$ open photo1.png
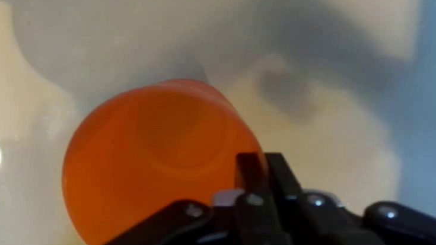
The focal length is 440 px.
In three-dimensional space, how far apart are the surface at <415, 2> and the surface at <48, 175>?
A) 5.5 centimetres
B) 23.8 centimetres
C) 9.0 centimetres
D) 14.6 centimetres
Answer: B
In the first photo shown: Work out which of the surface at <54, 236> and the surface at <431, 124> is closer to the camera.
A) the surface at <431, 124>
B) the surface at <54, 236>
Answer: A
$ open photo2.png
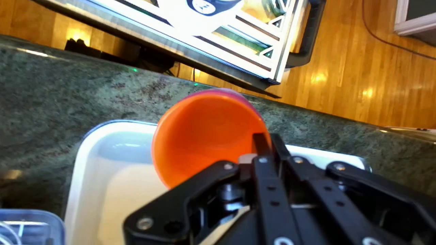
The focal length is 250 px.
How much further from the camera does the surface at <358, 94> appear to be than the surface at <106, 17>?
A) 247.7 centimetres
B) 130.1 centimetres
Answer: B
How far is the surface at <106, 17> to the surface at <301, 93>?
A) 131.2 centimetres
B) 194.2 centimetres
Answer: A
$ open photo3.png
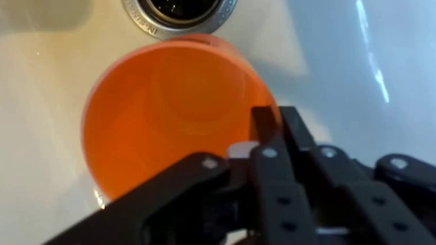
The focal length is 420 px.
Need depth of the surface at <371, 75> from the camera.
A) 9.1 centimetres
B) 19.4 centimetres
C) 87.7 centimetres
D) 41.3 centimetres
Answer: D
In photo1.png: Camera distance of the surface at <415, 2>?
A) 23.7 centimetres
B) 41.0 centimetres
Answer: A
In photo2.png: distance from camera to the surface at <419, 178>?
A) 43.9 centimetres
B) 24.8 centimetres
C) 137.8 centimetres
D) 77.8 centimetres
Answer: D
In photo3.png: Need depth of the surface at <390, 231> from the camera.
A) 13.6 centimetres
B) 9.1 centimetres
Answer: B
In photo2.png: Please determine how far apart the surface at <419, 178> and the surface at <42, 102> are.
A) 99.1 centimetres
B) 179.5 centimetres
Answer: A
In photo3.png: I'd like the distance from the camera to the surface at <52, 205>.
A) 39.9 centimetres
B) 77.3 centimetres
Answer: A
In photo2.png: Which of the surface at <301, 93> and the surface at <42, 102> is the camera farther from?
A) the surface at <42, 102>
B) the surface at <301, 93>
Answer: B
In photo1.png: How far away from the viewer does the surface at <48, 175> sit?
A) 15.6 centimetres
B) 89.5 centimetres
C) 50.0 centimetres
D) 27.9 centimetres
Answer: D
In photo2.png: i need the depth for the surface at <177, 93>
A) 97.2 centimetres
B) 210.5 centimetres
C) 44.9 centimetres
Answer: C
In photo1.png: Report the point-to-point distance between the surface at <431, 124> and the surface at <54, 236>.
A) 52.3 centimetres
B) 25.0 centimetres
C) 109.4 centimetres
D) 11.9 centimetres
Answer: B
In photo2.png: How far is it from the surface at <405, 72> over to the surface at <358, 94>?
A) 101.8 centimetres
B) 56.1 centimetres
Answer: B
